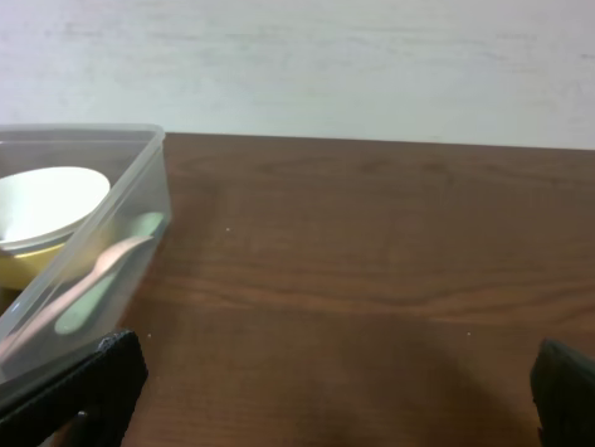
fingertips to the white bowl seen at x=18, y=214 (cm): 39
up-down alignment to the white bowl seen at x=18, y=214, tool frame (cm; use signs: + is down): 7
